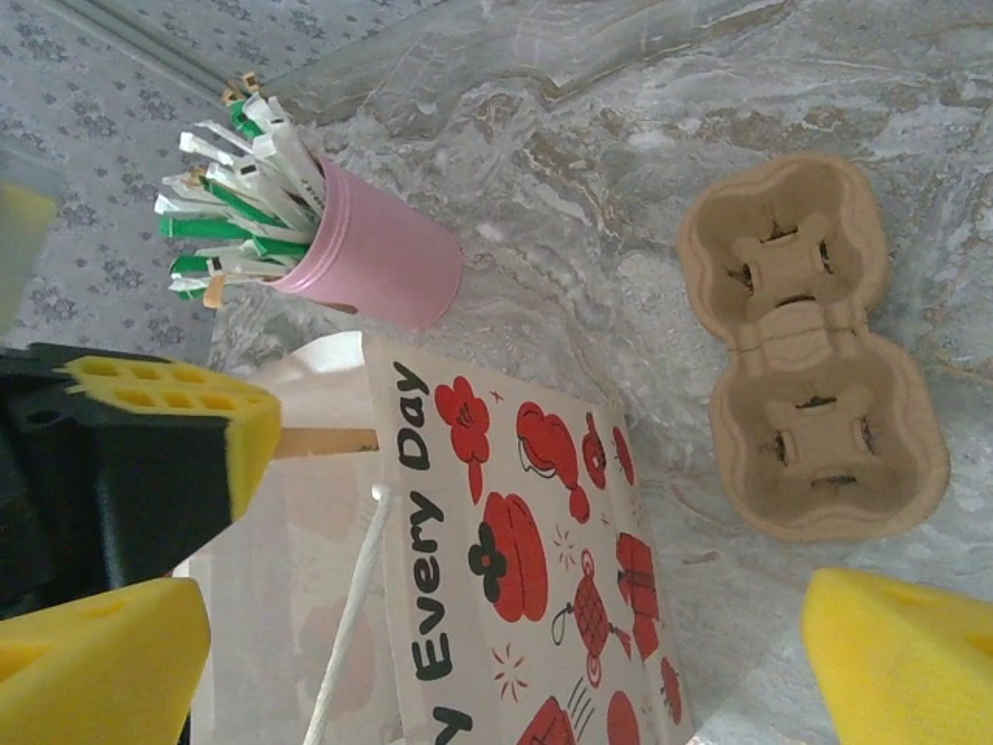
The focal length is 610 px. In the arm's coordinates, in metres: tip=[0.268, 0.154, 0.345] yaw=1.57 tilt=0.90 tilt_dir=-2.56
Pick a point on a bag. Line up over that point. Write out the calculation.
Bag: pixel (512, 624)
Spot straight below the gripper: (825, 554)
Error right in the picture ≈ -0.090 m
Error up in the picture ≈ -0.022 m
Picture right, in the arm's axes = (cos(yaw), sin(yaw)) = (cos(1.57), sin(1.57)) = (0.001, 1.000)
Picture up, in the arm's axes = (-sin(yaw), cos(yaw)) = (-1.000, 0.001)
Move = error right × picture right + error up × picture up = -0.090 × (0.001, 1.000) + (-0.022) × (-1.000, 0.001) = (0.022, -0.090) m
Target = tip + move = (0.268, 0.154) + (0.022, -0.090) = (0.290, 0.064) m
Distance to move = √(0.022² + (-0.090)²) = 0.093 m
Lined up before moving (within 0.02 m)? 0.093 ≥ 0.02, so no
